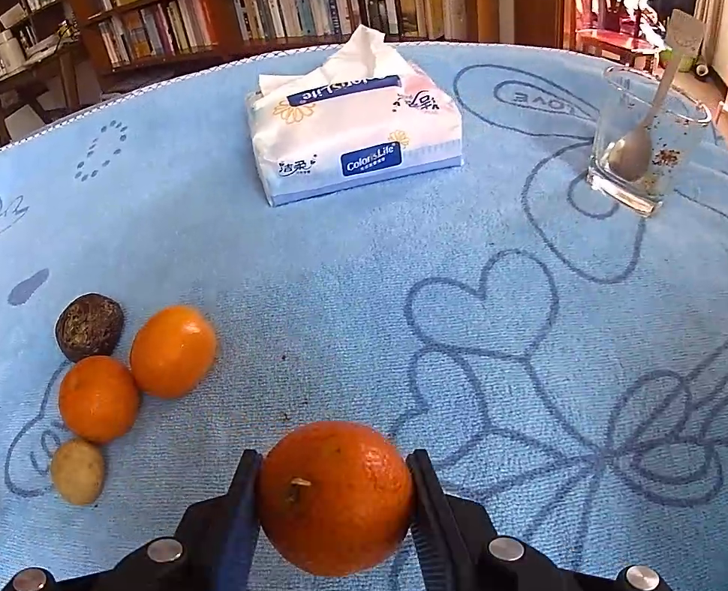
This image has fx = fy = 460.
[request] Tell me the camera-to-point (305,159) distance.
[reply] 10.0 inches
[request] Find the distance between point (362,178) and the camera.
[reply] 10.8 inches
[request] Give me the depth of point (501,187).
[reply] 10.5 inches
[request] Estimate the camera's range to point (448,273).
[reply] 8.7 inches
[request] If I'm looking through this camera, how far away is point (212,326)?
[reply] 8.5 inches
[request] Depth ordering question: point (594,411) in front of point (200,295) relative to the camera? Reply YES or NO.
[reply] YES
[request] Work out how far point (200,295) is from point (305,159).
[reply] 3.8 inches
